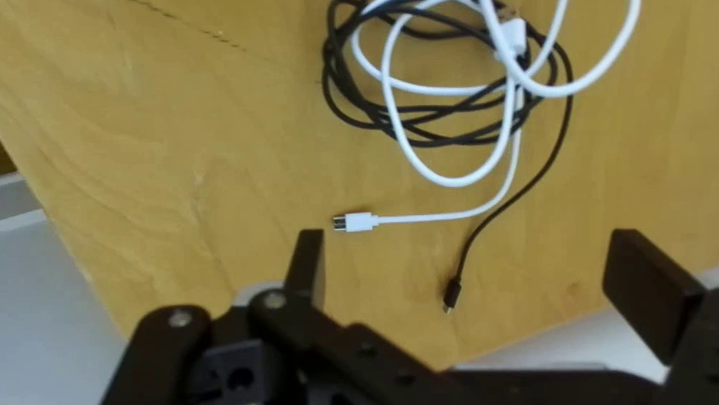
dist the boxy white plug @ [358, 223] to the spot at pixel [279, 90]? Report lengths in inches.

About 3.7 inches.

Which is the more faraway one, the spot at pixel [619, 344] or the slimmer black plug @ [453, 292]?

The spot at pixel [619, 344].

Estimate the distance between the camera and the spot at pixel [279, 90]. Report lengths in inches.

About 10.5 inches.

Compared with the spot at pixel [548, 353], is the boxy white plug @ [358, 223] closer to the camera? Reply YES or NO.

YES.

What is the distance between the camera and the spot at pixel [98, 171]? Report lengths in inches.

About 10.3 inches.

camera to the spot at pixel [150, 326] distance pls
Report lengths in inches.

About 4.2 inches.

